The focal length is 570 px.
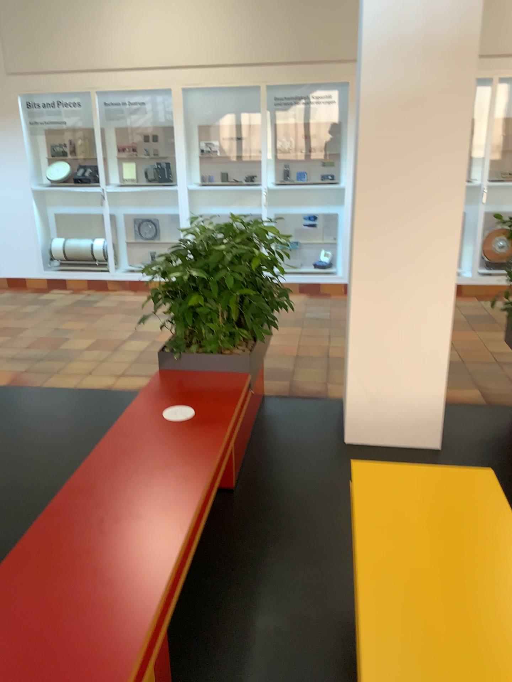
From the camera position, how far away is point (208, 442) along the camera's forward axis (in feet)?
7.48

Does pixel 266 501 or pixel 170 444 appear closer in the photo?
pixel 170 444

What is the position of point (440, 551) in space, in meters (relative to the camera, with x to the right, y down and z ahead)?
(0.53, 0.63, 1.63)

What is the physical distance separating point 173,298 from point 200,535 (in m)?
1.24

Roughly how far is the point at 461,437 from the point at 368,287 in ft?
3.42

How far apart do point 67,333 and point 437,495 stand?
3801mm

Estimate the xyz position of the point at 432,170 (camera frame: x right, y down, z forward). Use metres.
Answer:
(0.81, -0.75, 2.60)

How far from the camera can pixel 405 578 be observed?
5.07ft

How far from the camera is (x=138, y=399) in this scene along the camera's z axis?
8.65ft

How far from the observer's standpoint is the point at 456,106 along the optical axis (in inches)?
98.0

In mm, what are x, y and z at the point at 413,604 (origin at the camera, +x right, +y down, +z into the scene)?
(405, 694, 1451)

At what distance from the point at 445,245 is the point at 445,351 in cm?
55

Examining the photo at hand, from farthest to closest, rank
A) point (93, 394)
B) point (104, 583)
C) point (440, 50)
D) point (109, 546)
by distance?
point (93, 394) → point (440, 50) → point (109, 546) → point (104, 583)

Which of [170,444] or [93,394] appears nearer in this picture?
[170,444]

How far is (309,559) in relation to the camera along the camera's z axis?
227 cm

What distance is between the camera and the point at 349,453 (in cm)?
303

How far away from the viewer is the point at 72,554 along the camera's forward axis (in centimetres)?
165

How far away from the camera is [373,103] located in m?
2.55

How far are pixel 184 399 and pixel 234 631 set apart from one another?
104 centimetres

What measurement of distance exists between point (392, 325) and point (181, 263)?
1129 millimetres

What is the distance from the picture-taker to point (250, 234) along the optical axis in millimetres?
3152

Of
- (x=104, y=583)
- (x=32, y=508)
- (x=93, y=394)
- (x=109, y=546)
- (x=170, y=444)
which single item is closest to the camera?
(x=104, y=583)

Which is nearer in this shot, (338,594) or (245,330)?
(338,594)
